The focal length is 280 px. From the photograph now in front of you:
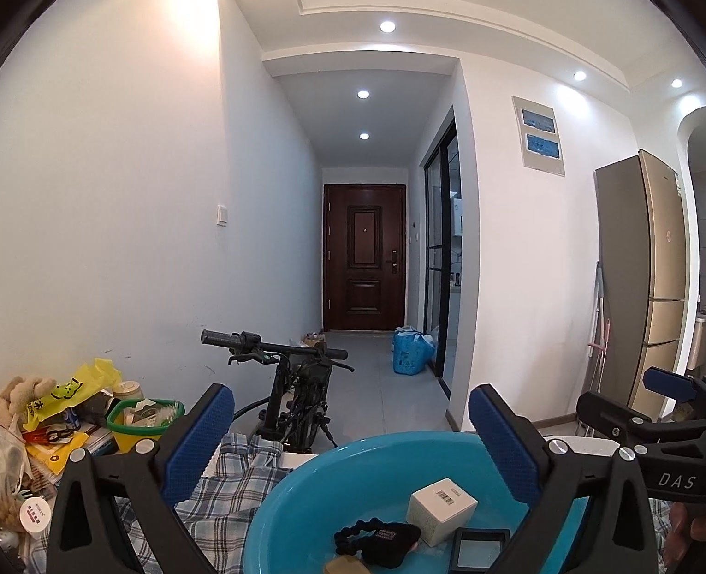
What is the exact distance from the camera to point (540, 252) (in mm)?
1354

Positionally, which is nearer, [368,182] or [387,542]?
[387,542]

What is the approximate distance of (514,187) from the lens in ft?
4.363

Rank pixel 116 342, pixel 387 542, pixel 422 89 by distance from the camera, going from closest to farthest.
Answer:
pixel 387 542, pixel 116 342, pixel 422 89

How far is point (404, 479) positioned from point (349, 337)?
359.6 cm

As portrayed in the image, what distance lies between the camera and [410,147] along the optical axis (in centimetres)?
308.9

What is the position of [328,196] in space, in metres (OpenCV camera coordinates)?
(-0.360, -1.340, 4.058)

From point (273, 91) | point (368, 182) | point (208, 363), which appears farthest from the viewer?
point (368, 182)

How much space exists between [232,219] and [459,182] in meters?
1.785

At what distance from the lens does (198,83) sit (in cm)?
79.3

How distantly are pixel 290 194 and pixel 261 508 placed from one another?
95.57 inches

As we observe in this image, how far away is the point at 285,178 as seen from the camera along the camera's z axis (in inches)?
85.06

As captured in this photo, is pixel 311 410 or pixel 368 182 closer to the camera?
pixel 311 410

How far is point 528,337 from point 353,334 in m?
2.857

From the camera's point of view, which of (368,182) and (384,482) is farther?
(368,182)

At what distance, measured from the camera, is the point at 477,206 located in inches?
54.08

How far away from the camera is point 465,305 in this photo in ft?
5.238

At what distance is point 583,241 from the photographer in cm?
131.8

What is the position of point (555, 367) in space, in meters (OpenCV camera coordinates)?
(1.288, 0.492, 1.410)

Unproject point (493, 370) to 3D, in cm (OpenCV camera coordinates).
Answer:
(80.8, 46.8, 143.9)

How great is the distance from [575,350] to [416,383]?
4.635 ft

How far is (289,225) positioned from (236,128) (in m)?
1.179

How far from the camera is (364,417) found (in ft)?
6.041
